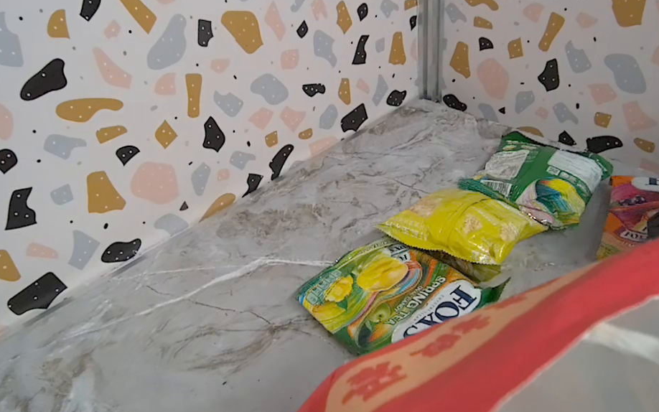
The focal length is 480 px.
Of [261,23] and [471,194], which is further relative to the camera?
[261,23]

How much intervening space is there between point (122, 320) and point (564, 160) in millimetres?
507

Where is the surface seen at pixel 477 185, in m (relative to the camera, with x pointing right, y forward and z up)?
(0.165, 0.541, 0.020)

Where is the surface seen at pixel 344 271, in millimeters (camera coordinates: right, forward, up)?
(15, 468, -62)

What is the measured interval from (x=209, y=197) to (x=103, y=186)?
0.447 feet

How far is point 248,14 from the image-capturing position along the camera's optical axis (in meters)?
0.590

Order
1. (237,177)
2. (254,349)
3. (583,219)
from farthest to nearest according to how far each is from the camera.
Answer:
(237,177), (583,219), (254,349)

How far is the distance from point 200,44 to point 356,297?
1.084 ft

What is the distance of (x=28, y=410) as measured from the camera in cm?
41.0

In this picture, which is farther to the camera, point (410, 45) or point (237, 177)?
point (410, 45)

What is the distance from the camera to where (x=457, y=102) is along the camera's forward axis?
0.848 meters

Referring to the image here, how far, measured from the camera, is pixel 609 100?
65.7 centimetres

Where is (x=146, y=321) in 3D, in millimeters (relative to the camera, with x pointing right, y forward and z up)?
(-185, 479, -111)

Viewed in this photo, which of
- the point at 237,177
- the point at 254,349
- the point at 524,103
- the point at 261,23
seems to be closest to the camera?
the point at 254,349

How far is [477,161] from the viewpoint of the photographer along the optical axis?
0.638 meters

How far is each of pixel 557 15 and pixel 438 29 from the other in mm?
193

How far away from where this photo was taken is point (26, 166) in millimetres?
487

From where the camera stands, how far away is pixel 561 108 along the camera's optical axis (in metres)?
0.712

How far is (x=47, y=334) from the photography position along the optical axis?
479 millimetres

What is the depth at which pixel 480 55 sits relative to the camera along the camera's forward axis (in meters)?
0.778

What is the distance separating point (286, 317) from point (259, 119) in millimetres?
286

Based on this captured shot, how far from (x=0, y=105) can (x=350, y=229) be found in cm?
37.2

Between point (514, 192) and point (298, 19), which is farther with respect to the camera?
point (298, 19)
